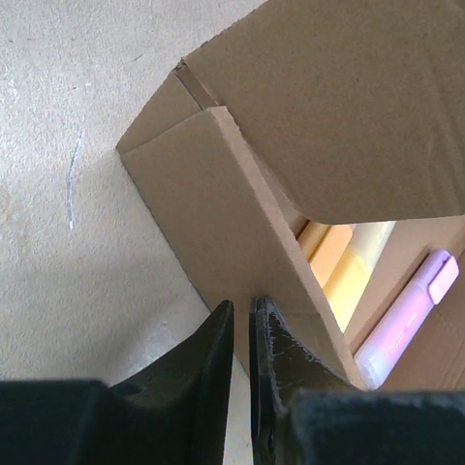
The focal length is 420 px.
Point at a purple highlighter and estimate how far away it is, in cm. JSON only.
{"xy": [385, 346], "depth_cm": 24.2}
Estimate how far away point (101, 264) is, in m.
0.152
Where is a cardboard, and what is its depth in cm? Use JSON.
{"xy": [376, 110], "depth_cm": 9.5}
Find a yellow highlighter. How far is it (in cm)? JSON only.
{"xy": [344, 288], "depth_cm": 20.4}
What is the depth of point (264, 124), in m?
0.112
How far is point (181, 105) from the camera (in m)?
0.121
